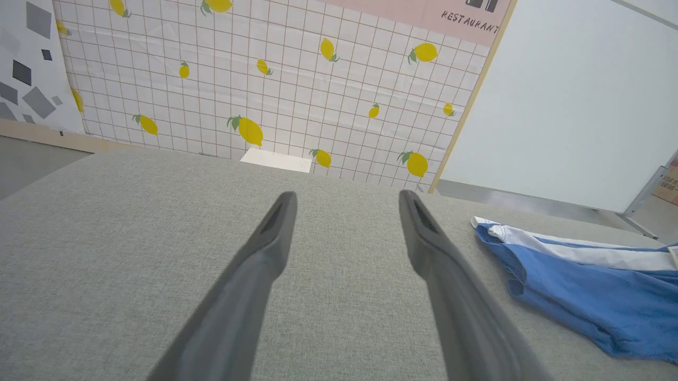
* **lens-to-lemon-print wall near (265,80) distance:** 78.4 cm.
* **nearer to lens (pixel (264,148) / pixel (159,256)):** Pixel (159,256).
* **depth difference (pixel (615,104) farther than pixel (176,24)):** 26.4 cm.
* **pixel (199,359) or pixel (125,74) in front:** Pixel (199,359).
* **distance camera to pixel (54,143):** 89.7 cm.
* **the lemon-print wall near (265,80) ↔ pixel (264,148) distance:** 23.2 cm.
